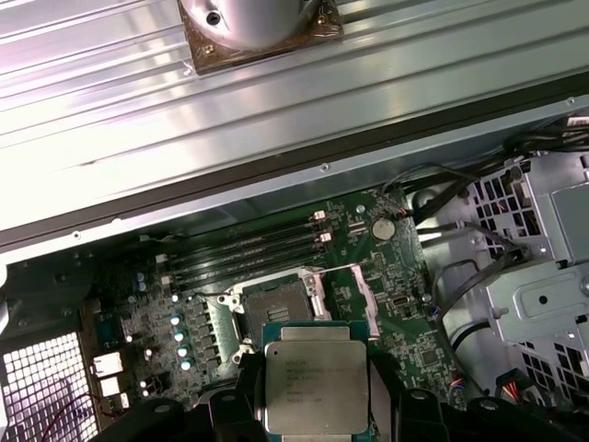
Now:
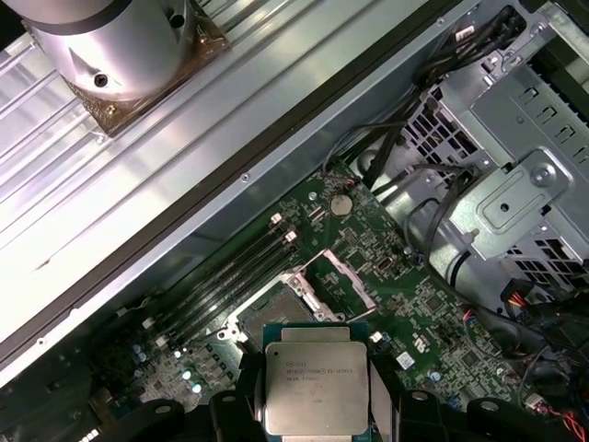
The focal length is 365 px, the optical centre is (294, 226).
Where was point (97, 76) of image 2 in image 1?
[211, 13]
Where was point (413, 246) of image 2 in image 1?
[435, 296]
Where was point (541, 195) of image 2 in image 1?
[583, 304]
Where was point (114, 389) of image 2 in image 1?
[104, 304]
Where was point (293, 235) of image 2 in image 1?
[328, 237]
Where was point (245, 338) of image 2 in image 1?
[242, 311]
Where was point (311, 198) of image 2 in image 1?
[358, 210]
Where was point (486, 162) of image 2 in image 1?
[543, 250]
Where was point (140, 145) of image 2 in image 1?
[221, 93]
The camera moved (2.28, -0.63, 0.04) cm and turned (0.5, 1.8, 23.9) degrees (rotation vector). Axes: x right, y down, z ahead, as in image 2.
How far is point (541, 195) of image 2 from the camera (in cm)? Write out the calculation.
In image 1: (583, 304)
Lens distortion: small
With the camera's turn undone = (583, 304) rotated by (-0.5, -1.8, -23.9) degrees = (572, 187)
Disparity in x = 572 - 541 = 31 px
Pixels from centre = 572 - 294 = 278 px
Depth = (focal length * move right - pixels from centre * move ahead) / disparity = (365 * 2.28 - 278 * 0.04) / 31 = (832.2 - 11.12) / 31 = 821.08 / 31 = 26.5 cm
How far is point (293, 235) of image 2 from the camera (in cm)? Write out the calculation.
In image 1: (328, 237)
Lens distortion: small
With the camera's turn undone = (328, 237) rotated by (-0.5, -1.8, -23.9) degrees = (319, 228)
Disparity in x = 319 - 293 = 26 px
Pixels from centre = 319 - 294 = 25 px
Depth = (focal length * move right - pixels from centre * move ahead) / disparity = (365 * 2.28 - 25 * 0.04) / 26 = (832.2 - 1) / 26 = 831.2 / 26 = 32.0 cm
